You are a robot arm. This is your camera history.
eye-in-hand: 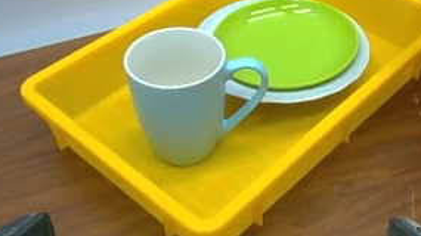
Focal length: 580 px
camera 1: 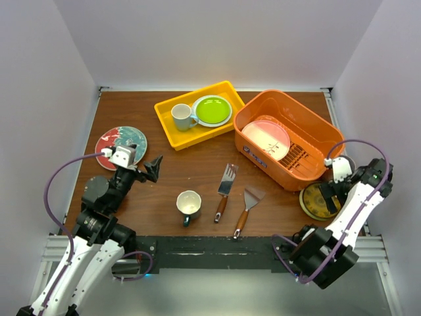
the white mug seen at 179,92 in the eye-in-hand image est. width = 0.113 meters.
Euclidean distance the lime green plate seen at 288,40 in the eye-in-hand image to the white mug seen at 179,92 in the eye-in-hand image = 0.186 meters.
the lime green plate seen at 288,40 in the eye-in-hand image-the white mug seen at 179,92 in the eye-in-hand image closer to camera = The white mug.
